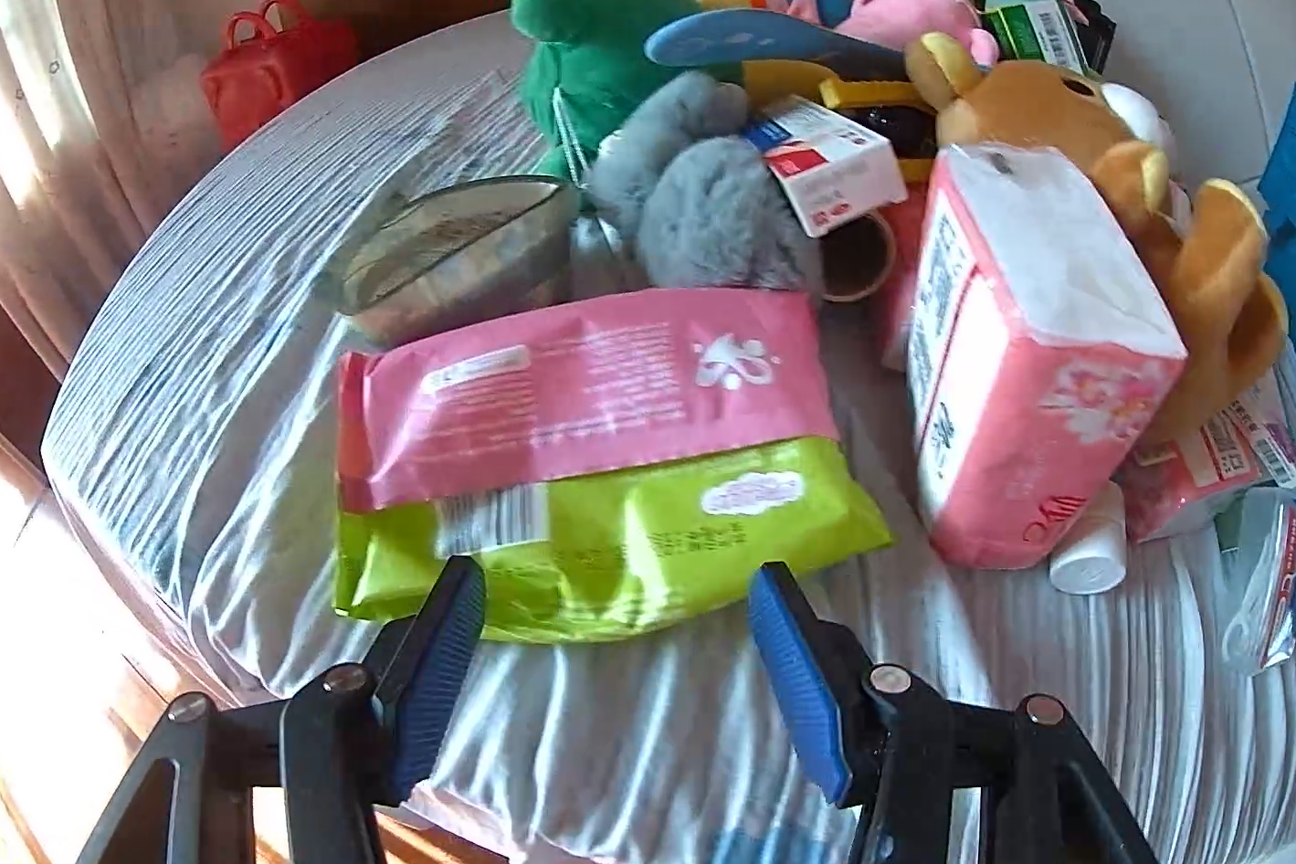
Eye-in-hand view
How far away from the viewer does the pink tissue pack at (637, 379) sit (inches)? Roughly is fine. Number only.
7
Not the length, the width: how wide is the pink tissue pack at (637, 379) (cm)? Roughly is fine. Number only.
5
